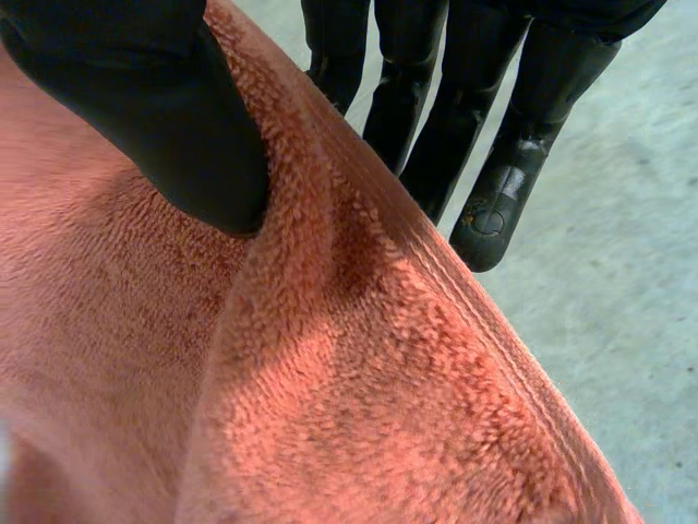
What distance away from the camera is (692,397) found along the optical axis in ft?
1.85

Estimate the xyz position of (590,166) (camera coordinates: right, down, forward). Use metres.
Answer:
(0.339, -0.127, 0.589)

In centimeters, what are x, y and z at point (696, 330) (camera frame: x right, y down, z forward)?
(46.0, 9.4, 55.8)

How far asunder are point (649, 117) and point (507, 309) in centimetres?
31.7

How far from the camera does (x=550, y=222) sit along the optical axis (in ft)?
2.01

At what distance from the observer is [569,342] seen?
0.61 metres

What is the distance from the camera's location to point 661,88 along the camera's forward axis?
0.55 m

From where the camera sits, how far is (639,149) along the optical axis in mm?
568

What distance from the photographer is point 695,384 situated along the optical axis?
0.56 meters

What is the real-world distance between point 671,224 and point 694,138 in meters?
0.11

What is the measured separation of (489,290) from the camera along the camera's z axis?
0.65 m

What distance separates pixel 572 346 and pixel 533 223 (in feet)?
0.61

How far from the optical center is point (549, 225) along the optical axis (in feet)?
2.01

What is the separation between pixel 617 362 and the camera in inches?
23.33

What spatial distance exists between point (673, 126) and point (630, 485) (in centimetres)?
49.1

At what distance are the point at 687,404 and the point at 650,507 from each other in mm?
154

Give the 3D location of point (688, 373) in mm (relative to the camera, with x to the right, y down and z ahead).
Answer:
(455, 153, 564)

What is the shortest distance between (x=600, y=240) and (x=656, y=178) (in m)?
0.10
